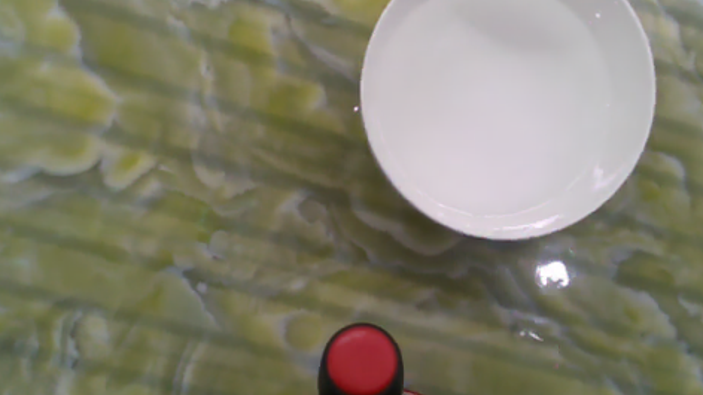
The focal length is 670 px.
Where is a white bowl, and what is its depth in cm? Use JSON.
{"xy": [508, 75], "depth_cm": 47.1}
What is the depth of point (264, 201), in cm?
47.8
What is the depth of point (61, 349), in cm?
46.8
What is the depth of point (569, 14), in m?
0.45
